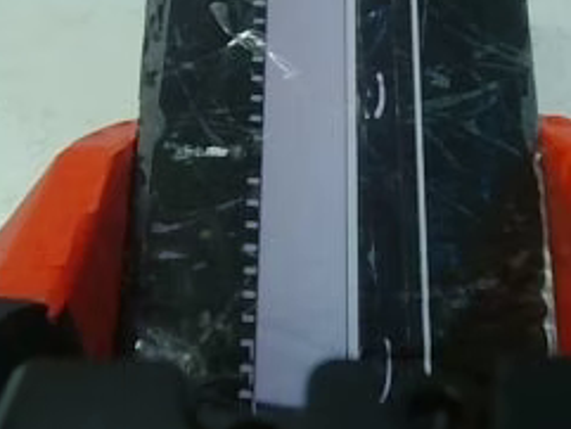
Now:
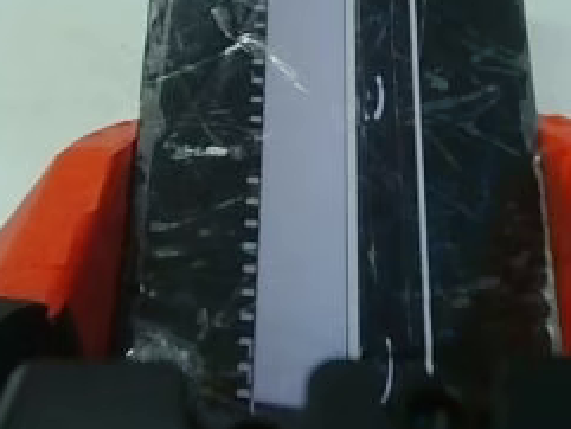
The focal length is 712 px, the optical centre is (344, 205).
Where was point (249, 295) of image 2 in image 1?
moved
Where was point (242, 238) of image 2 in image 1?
moved
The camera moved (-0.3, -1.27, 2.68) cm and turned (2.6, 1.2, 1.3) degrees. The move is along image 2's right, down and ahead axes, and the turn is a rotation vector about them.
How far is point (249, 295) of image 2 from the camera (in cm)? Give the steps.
Same point in image 1: it moved, so can't triangulate
Depth by eye ~ 9.7 cm
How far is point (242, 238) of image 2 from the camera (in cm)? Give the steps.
Same point in image 1: it moved, so can't triangulate
Depth by eye ~ 10.1 cm
